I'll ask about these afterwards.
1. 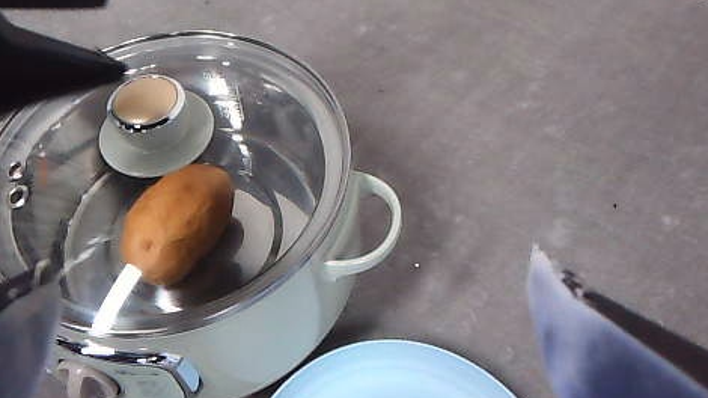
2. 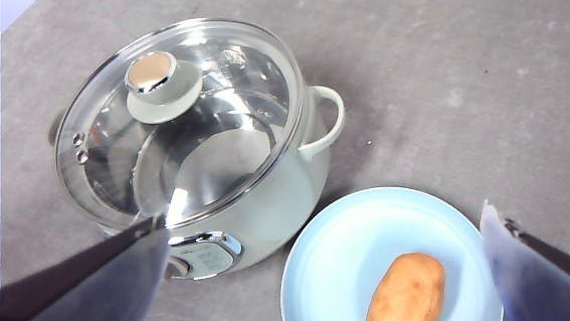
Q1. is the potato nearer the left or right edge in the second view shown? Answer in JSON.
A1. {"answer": "right"}

